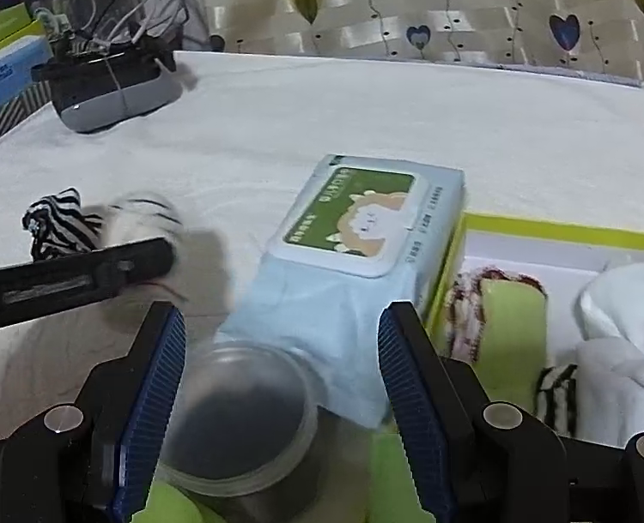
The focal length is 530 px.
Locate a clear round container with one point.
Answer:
[242, 418]

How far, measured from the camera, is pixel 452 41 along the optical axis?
0.68 meters

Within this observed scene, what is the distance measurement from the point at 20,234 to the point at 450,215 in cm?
34.7

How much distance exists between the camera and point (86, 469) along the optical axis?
0.239ft

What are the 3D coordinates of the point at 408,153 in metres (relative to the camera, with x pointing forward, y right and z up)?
(0.418, 0.070, 0.086)

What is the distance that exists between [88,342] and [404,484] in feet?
0.72

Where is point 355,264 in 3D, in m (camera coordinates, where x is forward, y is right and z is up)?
(0.237, 0.015, -0.001)

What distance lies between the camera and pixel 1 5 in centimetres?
67.4

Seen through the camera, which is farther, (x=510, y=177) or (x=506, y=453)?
(x=510, y=177)

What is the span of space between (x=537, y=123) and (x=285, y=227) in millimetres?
279

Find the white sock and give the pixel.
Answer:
[147,213]

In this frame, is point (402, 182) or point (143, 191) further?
point (143, 191)

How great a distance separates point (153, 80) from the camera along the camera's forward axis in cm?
52.3

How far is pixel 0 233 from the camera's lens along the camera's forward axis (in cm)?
40.5

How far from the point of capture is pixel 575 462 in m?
0.08

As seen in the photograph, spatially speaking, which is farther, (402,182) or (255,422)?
(402,182)

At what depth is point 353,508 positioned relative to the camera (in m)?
0.22

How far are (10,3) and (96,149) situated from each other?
0.47m

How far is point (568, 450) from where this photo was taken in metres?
0.08

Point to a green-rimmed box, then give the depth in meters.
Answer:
[580,261], 0.293 meters
